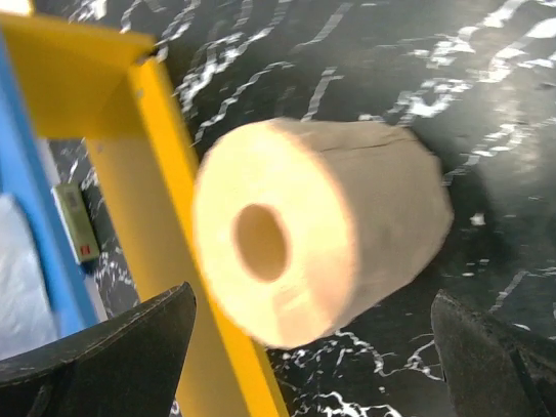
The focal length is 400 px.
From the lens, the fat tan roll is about 17 cm away.
